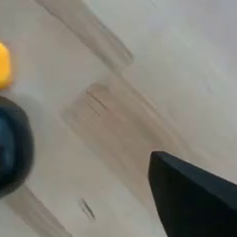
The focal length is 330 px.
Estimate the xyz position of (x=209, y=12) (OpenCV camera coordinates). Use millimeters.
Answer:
(51, -61, 203)

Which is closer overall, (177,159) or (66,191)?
(177,159)

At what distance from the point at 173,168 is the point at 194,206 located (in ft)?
0.040

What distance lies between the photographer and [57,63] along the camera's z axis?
0.195 meters

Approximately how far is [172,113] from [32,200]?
99 millimetres

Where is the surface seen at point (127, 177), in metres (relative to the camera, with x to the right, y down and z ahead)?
(0.004, 0.035, 0.202)

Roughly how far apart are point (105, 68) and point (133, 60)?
0.67 inches

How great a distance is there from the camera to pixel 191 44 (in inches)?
7.98

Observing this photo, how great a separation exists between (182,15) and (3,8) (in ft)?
0.348

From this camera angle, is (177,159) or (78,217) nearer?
(177,159)

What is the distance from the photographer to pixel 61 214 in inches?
7.80

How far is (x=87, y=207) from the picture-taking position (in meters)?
0.200

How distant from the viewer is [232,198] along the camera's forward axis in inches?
3.12

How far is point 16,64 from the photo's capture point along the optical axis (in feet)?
0.630

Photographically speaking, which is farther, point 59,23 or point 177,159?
point 59,23

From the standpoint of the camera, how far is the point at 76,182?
0.651 ft

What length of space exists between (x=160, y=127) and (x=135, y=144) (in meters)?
0.018

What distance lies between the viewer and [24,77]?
193mm

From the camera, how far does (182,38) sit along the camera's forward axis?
202mm

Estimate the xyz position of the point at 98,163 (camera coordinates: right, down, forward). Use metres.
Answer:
(-0.013, 0.027, 0.200)

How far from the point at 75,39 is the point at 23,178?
8.7cm
